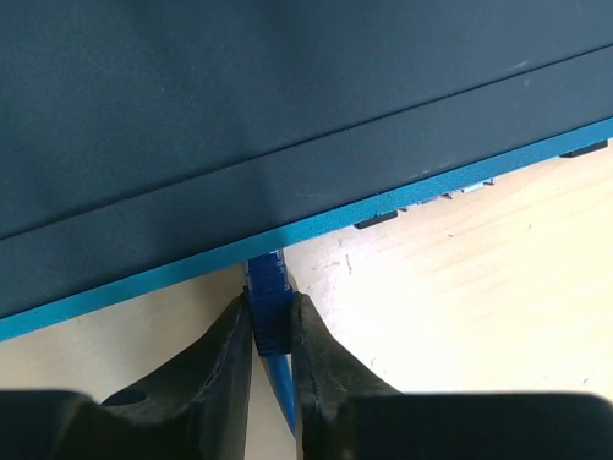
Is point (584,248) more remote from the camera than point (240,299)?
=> Yes.
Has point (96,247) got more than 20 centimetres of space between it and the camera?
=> No.
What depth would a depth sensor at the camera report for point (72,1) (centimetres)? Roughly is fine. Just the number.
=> 9
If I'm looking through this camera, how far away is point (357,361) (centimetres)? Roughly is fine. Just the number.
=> 9
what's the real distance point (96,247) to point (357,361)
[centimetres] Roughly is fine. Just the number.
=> 6
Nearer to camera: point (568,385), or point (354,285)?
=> point (354,285)
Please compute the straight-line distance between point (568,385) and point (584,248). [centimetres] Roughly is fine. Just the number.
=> 5
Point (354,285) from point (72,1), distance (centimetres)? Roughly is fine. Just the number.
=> 11
